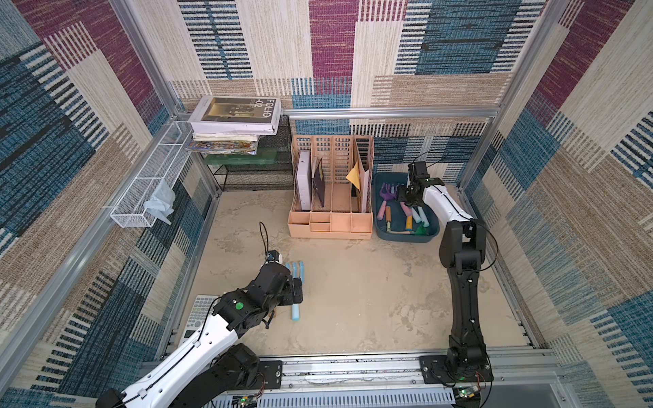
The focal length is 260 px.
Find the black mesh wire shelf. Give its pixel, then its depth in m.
(271, 163), 0.963 m
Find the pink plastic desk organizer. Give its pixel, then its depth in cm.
(333, 175), 119.8 cm
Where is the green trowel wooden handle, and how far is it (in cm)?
(387, 210), 111.9 cm
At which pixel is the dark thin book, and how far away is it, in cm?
(319, 179), 114.1 cm
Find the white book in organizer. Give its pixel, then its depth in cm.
(304, 174), 98.4 cm
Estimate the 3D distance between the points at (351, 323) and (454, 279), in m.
0.364
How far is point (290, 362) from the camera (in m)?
0.788
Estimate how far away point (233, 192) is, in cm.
123.9
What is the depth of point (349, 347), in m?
0.801
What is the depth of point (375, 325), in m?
0.837
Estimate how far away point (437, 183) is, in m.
0.800
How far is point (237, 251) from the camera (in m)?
1.025
